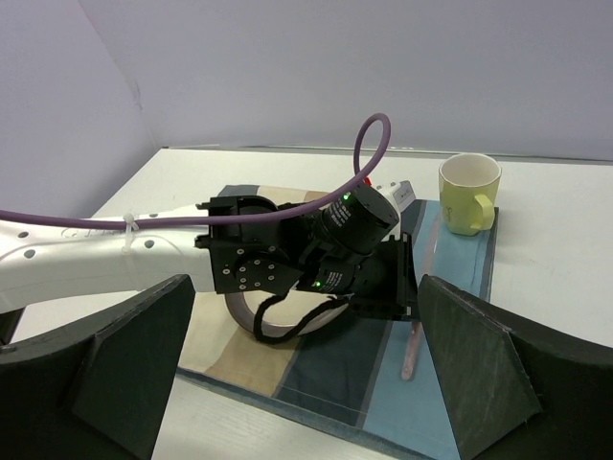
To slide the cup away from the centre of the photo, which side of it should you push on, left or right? left
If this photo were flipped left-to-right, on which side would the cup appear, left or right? left
